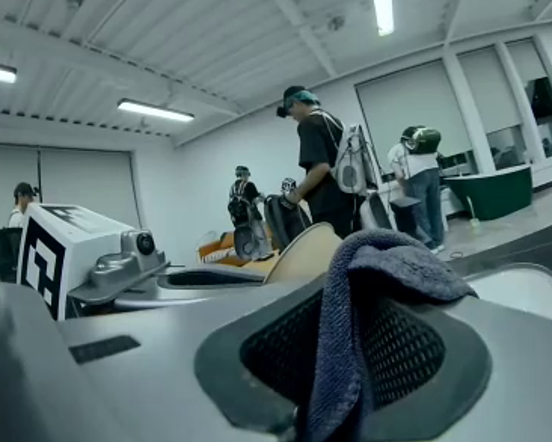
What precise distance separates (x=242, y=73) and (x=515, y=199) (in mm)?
4208

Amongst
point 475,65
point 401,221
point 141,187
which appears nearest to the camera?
point 401,221

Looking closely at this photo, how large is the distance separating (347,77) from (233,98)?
205.9cm

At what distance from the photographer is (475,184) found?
80.57 inches

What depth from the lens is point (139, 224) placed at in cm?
471.4

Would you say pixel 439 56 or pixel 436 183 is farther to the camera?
pixel 439 56

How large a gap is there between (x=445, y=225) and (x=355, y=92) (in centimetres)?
253.0

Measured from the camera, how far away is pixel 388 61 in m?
2.751

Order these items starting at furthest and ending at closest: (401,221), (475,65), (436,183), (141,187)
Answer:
(141,187), (475,65), (436,183), (401,221)

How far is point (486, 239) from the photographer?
1.708m

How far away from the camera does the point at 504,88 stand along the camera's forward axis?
198.3 centimetres

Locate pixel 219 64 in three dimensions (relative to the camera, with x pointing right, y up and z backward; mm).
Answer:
(-876, 2002, -2661)

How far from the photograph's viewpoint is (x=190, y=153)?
494.2 centimetres

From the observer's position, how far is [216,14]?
1767 millimetres

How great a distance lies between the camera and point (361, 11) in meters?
1.652

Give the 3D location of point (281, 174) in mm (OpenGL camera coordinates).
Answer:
(76, 819, -4065)

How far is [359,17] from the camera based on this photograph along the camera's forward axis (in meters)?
1.903

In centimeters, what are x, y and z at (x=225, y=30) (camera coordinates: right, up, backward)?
(-70.3, 200.8, -204.0)

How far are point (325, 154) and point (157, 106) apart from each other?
109.07 inches

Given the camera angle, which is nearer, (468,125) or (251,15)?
(251,15)

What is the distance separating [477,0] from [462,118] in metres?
1.824

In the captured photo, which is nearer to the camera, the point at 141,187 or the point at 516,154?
the point at 516,154

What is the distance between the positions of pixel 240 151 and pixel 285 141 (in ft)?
3.204
